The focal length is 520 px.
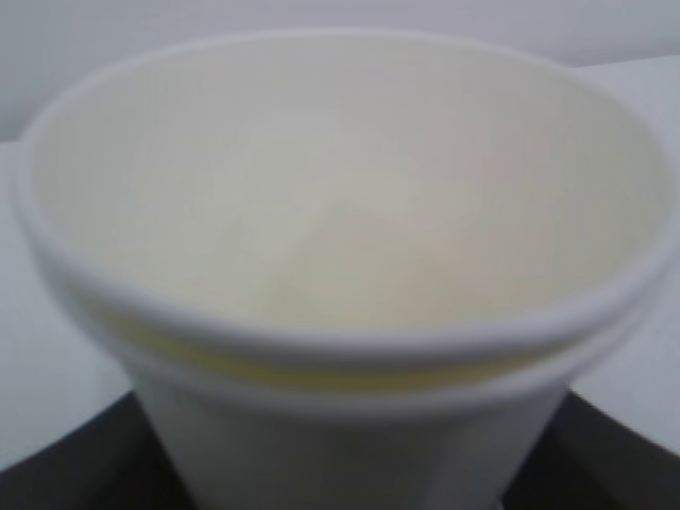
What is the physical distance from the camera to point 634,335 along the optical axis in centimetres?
15.5

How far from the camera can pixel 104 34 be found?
10.63 inches

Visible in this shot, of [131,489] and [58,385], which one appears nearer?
[131,489]

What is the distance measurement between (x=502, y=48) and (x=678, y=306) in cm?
25.0

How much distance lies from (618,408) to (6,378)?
159 mm

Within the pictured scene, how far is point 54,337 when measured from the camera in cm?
15.0

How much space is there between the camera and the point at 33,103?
27.9 centimetres

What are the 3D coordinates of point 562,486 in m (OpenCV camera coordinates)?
(0.035, 0.039, 0.083)

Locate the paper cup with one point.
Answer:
(341, 213)

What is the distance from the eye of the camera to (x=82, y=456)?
0.073 metres

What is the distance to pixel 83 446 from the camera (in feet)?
0.249

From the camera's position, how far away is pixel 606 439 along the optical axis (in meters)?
0.077

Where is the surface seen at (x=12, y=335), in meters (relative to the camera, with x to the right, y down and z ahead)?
(-0.094, 0.028, 0.151)

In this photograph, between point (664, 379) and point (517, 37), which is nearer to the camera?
point (664, 379)

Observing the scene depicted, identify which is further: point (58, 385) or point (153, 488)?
point (58, 385)

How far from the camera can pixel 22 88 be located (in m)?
0.272

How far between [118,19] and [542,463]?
27.5cm
